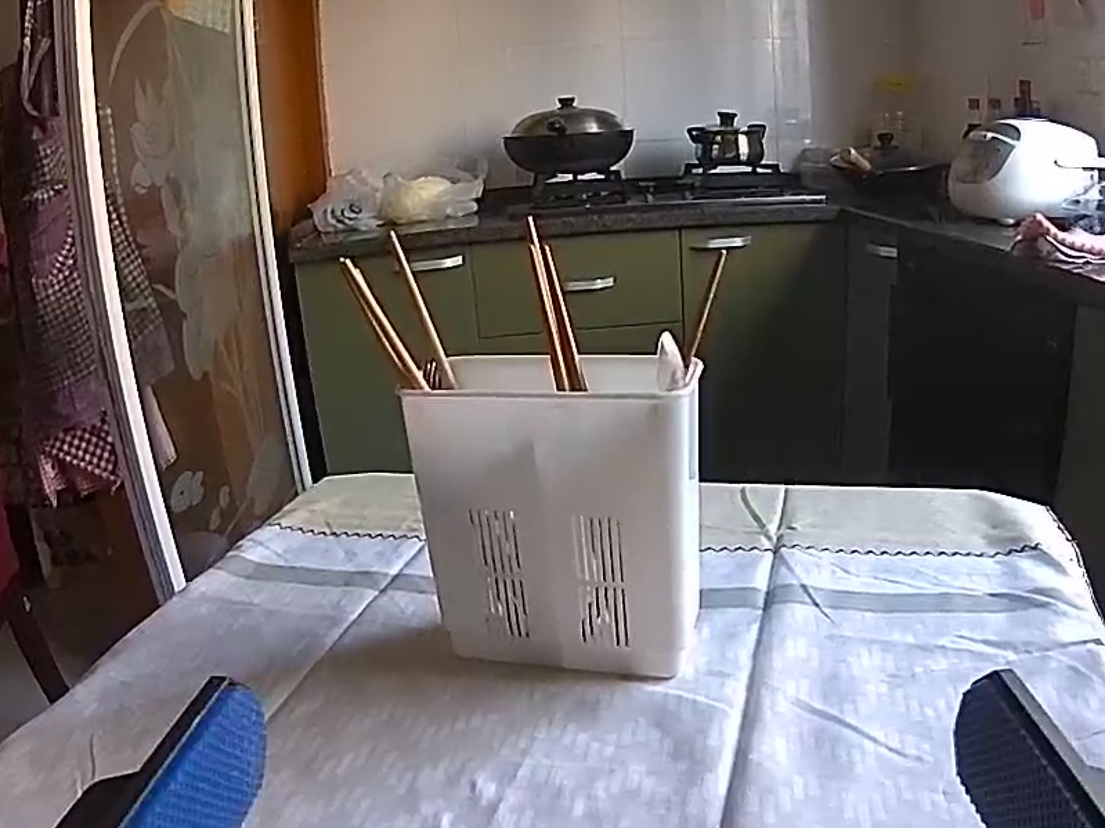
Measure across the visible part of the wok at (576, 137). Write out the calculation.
True span ~ 31.4 cm
Endpoints: (503, 145), (633, 131)
Apparent span = sqrt((633 - 503)**2 + (145 - 131)**2) = 131 px
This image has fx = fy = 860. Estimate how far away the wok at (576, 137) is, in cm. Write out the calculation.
Depth = focal length * true span / apparent span = 860 * 31.4 / 131 = 206.1 cm
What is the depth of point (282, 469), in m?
1.729
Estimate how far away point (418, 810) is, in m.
0.353
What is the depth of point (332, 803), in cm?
35.7
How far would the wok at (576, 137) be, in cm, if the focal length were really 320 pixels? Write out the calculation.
Depth = focal length * true span / apparent span = 320 * 31.4 / 131 = 76.7 cm
